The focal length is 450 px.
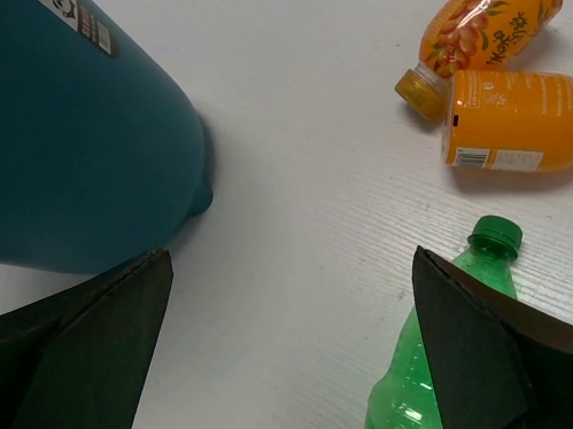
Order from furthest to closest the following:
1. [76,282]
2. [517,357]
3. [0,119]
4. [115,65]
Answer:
[76,282], [115,65], [0,119], [517,357]

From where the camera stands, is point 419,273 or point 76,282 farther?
point 76,282

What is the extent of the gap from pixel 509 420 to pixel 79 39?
29.8 cm

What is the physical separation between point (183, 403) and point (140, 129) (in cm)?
21.9

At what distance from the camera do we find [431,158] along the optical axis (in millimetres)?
341

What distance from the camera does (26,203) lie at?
286 mm

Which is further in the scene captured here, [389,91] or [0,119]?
[389,91]

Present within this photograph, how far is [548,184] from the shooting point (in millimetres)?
298

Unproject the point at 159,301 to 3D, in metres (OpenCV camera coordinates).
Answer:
(-0.039, 0.027, 0.141)

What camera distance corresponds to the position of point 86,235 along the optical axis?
13.41 inches

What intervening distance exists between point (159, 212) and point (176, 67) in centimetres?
20.9

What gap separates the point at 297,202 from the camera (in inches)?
14.99

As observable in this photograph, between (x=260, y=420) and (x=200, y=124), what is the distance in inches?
10.21

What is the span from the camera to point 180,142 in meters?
0.373

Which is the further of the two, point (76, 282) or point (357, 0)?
point (76, 282)

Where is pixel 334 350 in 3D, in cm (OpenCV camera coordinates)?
(3.5, 9.9, 32.8)

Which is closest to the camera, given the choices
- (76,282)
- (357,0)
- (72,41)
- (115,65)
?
(72,41)

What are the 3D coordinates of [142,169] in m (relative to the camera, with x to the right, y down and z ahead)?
(-0.106, -0.034, 0.340)

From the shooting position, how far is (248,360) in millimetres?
355

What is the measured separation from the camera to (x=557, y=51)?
0.323 meters

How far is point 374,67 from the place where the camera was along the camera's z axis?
39.0 centimetres

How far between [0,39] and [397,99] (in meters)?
0.275

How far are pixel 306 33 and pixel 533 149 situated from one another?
10.18 inches
